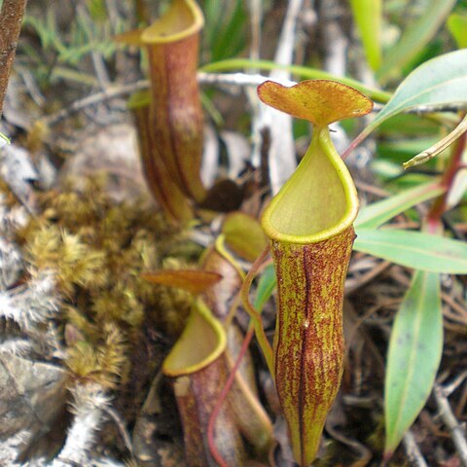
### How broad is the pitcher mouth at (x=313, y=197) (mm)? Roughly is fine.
39

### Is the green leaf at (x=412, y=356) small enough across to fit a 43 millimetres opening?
Yes

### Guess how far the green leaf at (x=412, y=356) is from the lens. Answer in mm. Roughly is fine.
345

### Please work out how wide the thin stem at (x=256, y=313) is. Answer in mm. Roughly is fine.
4

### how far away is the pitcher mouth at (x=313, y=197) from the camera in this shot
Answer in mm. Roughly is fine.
301

